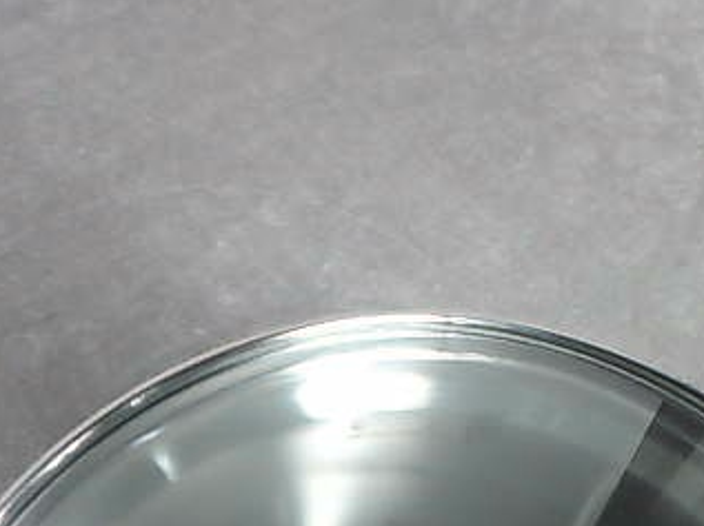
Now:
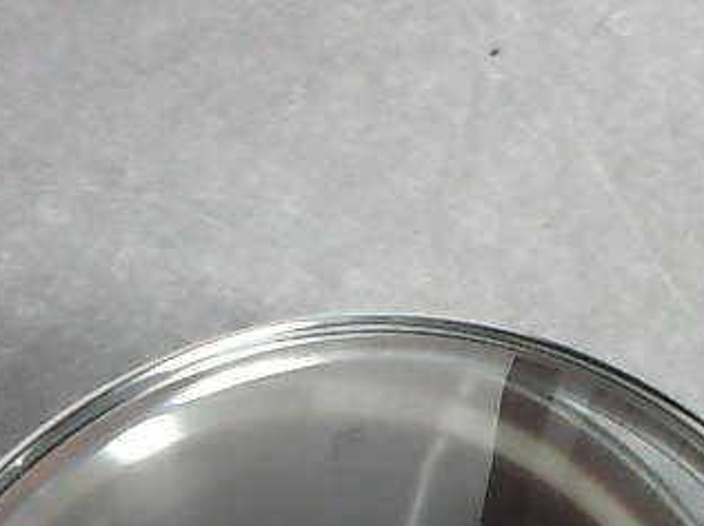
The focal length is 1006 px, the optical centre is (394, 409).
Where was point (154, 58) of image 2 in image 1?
[399, 97]
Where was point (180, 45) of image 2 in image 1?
[426, 90]
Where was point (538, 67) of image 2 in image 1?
out of view
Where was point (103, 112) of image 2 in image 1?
[340, 135]
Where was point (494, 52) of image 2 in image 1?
out of view
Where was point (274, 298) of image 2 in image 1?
hidden
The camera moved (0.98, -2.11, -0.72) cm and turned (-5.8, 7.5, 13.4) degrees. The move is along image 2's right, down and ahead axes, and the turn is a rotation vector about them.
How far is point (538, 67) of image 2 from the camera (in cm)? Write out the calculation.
Same point in image 1: out of view, so can't triangulate
Depth by eye ~ 41.7 cm
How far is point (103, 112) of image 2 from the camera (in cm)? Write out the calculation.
Same point in image 1: (340, 135)
Lens distortion: small
With the camera's turn undone = (340, 135) rotated by (5.8, -7.5, -13.4) degrees = (125, 53)
Parallax in y = 53 - 112 = -59 px
Pixels from centre = 53 - 409 = -356 px
Depth = (focal length * move down - pixels from centre * move ahead) / parallax = (1006 * (-2.11) - (-356) * (-0.72)) / (-59) = (-2122.66 - 256.32) / (-59) = -2378.98 / (-59) = 40.3 cm
